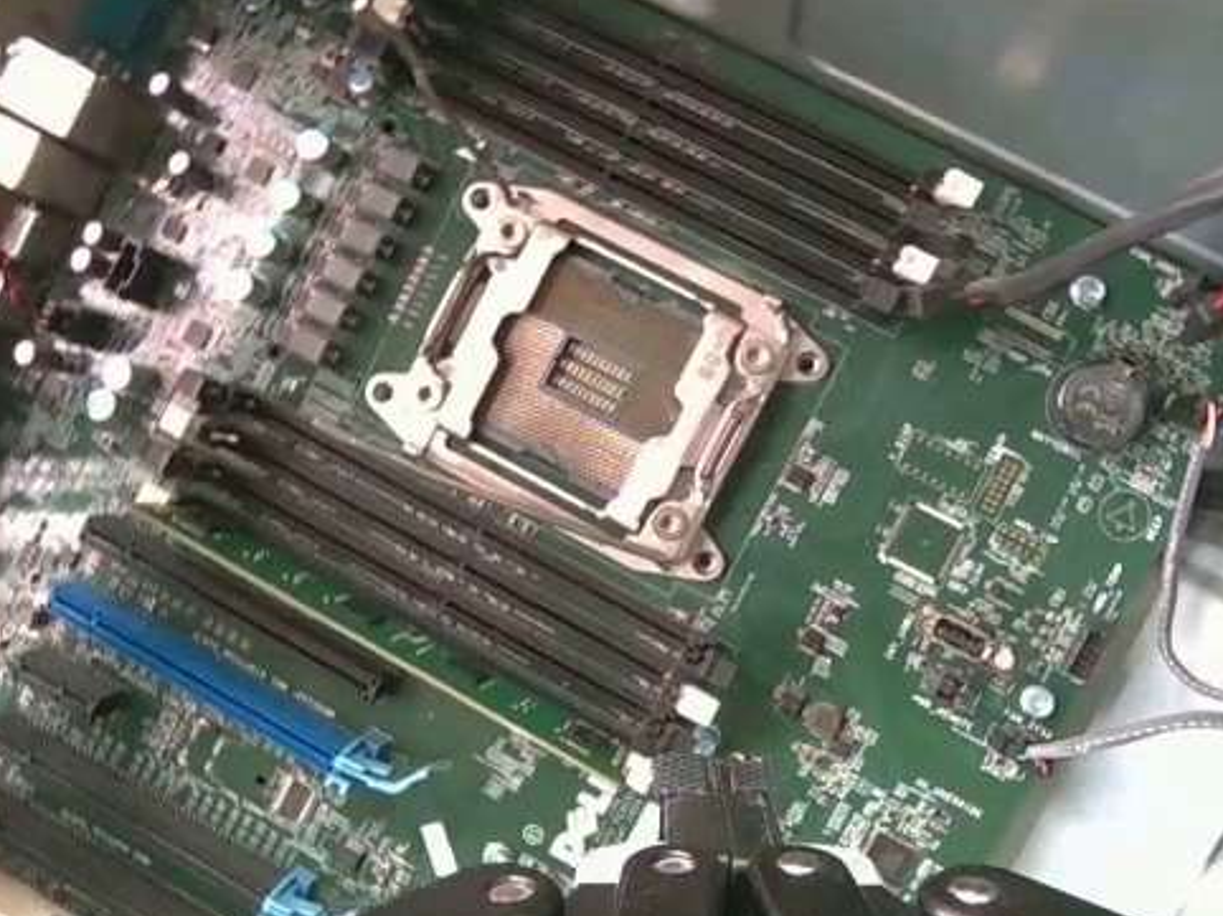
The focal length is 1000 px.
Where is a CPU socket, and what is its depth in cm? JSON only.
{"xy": [589, 384], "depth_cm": 25.5}
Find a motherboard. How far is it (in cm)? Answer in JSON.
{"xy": [503, 430], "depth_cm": 25.6}
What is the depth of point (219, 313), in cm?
26.7
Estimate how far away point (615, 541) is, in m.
0.249
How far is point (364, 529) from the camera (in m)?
0.261
